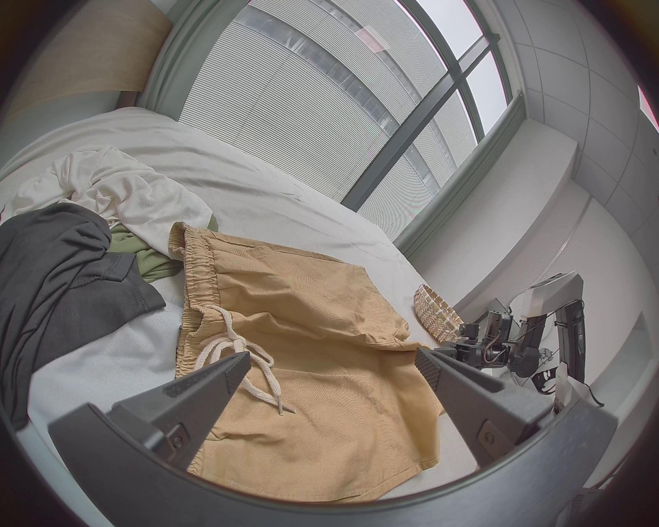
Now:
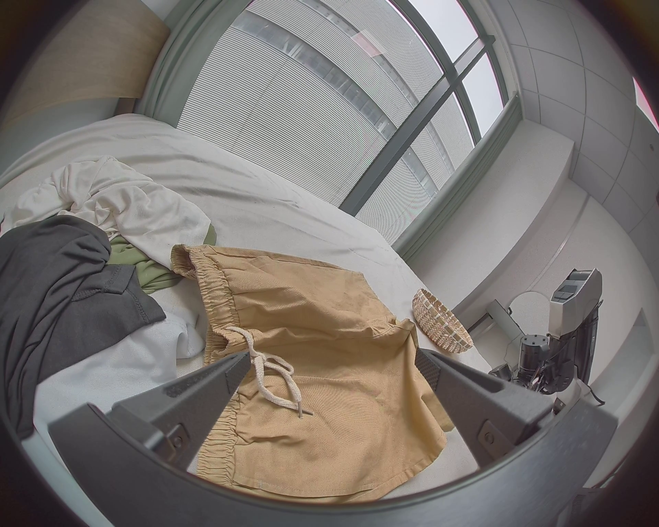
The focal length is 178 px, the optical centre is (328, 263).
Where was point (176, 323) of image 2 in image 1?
[177, 312]
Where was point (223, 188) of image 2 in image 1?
[225, 181]
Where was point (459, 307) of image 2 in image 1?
[460, 304]
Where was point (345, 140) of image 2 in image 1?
[348, 135]
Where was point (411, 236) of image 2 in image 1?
[412, 233]
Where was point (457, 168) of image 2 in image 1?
[459, 166]
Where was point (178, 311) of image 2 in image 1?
[177, 300]
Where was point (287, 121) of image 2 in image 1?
[290, 116]
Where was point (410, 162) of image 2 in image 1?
[412, 159]
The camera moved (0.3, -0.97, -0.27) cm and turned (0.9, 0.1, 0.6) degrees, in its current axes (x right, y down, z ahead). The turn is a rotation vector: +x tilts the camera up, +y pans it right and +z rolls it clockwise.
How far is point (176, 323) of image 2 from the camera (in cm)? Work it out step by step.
In image 1: (177, 312)
Lens distortion: too large to triangulate
Estimated depth ≈ 13.0 cm
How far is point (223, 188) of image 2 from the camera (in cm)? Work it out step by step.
In image 1: (225, 181)
Lens distortion: too large to triangulate
Estimated depth ≈ 41.1 cm
